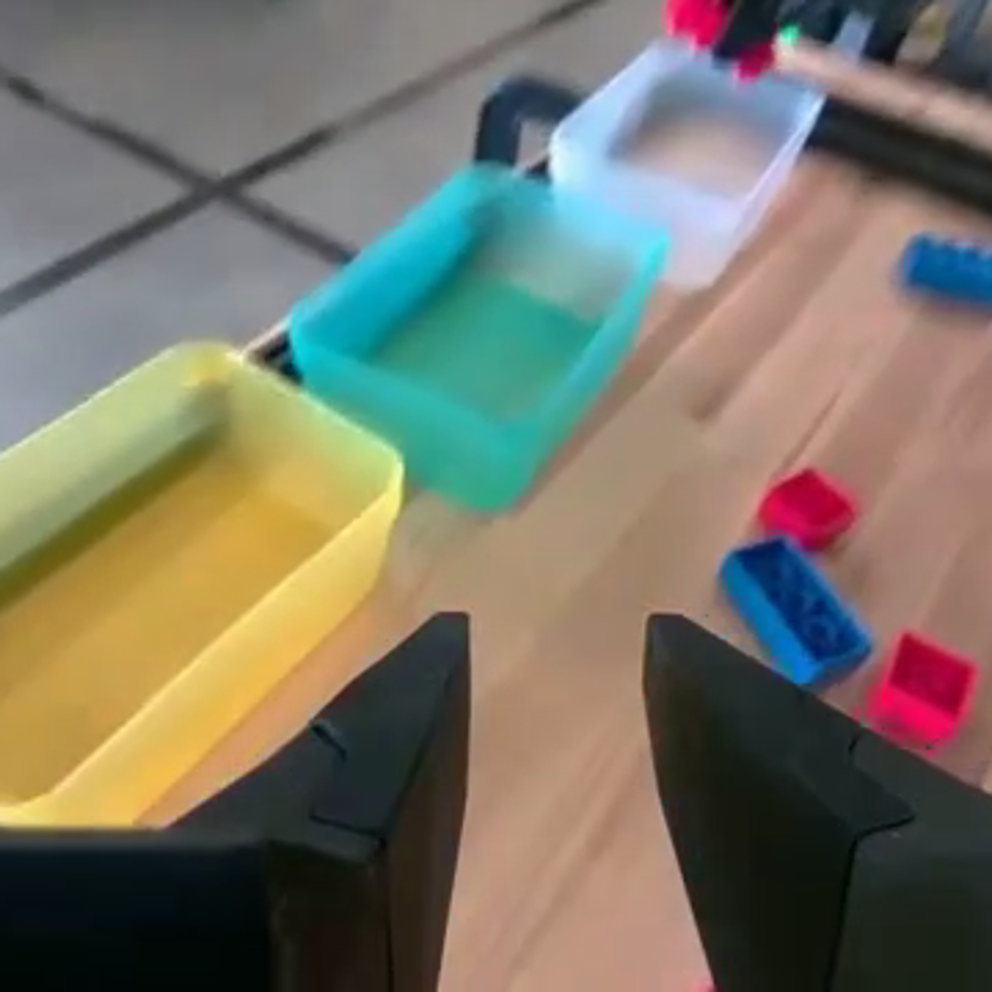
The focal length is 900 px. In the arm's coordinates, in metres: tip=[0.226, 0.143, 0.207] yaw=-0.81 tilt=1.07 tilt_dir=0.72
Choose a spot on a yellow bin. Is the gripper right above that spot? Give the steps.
Yellow bin: at (100, 596)
Spot straight below the gripper: below the picture
Offset right in the picture ≈ -0.161 m
Offset up in the picture ≈ 0.159 m
Picture right, in the arm's axes = (cos(yaw), sin(yaw)) = (cos(-0.81), sin(-0.81)) = (0.689, -0.724)
Picture up, in the arm's axes = (-sin(yaw), cos(yaw)) = (0.724, 0.689)
Move = offset right * picture right + offset up * picture up = -0.161 * (0.689, -0.724) + 0.159 * (0.724, 0.689) = (0.004, 0.226) m
New position = tip + move = (0.226, 0.143) + (0.004, 0.226) = (0.230, 0.369) m
Length of the move = sqrt(0.004^2 + 0.226^2) = 0.226 m
Lined up (within 0.02 m)? 0.226 >= 0.02, so no
